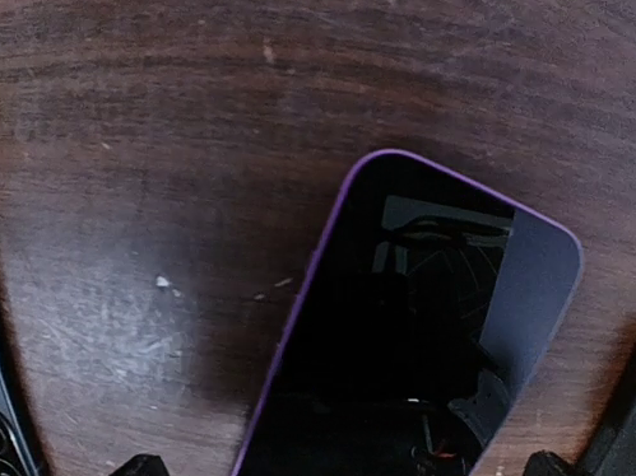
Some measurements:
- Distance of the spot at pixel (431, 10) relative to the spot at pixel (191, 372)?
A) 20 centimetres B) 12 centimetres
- B
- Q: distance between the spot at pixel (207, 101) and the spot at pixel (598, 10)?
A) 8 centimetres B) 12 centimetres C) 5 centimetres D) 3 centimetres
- B
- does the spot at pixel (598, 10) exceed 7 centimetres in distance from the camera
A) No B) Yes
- B
